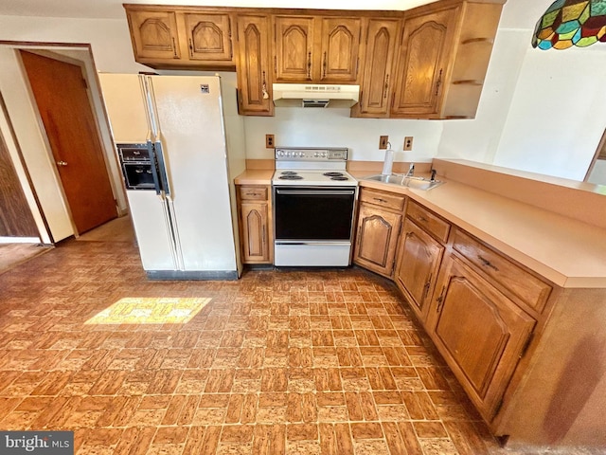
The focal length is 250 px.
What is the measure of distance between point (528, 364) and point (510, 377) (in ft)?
0.40

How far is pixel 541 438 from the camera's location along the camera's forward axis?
117 cm

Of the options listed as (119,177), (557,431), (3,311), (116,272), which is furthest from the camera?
(119,177)

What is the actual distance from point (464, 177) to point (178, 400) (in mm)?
2652

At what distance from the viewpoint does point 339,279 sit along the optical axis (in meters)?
2.52

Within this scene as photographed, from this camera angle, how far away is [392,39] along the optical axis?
215cm

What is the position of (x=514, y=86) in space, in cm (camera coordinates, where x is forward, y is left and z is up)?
(252, -210, 139)

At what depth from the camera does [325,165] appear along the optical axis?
274cm

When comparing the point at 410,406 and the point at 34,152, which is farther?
the point at 34,152

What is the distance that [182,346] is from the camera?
1720 mm

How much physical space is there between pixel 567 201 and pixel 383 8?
192cm

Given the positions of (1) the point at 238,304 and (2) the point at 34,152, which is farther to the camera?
(2) the point at 34,152

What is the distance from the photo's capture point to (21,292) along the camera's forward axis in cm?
221

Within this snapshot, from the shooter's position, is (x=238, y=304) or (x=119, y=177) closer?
(x=238, y=304)

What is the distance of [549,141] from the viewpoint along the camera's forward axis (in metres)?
2.73

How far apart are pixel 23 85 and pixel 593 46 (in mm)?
5727

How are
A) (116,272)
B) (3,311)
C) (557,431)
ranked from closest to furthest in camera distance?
(557,431) < (3,311) < (116,272)

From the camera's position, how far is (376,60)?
2.21 m

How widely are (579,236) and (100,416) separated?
2.53m

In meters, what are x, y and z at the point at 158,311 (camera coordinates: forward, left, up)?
(2.04, 1.16, -0.67)

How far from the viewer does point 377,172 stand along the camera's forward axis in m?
2.77

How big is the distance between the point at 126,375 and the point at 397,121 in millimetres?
3063

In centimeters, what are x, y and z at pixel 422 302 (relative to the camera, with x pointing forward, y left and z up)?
(182, -85, -54)
